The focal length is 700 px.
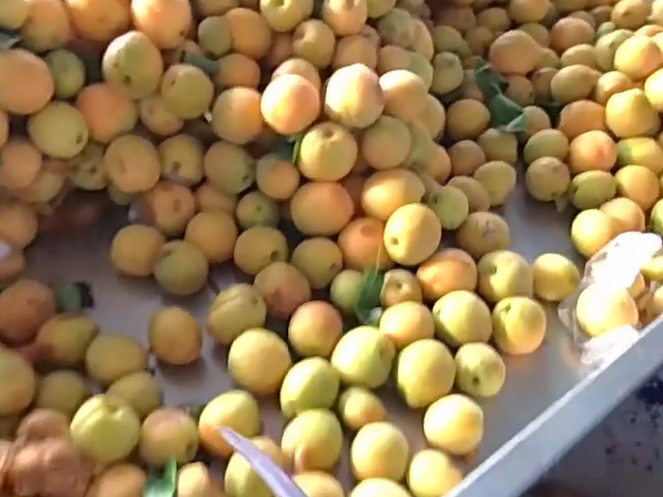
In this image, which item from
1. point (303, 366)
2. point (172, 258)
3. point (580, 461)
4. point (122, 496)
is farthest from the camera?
point (580, 461)

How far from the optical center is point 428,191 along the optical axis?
61.6 cm

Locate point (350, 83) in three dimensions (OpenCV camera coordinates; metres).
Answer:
(0.016, -0.130, 0.568)

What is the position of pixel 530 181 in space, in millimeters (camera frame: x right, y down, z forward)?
(199, -65, 698)

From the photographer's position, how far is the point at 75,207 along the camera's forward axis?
644mm

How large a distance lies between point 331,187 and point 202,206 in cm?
12.0

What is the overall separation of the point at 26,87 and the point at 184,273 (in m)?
0.186

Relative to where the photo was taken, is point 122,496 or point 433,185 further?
point 433,185

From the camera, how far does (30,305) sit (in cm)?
54.4

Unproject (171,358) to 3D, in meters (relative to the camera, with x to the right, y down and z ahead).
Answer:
(-0.121, 0.084, 0.527)

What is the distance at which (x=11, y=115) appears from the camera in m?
0.570

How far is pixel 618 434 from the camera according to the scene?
0.748 meters

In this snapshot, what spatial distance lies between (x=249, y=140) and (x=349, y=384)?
23.3 cm

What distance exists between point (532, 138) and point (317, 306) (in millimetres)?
324

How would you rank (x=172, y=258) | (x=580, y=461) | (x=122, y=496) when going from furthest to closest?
(x=580, y=461) > (x=172, y=258) > (x=122, y=496)

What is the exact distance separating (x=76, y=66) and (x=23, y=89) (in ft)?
0.187

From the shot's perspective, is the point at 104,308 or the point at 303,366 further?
the point at 104,308

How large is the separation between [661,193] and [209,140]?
1.447ft

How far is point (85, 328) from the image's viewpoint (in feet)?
1.730

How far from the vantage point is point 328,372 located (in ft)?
1.659

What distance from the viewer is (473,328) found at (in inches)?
21.42

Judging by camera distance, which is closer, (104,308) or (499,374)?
(499,374)

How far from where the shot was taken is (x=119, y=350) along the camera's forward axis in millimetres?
530
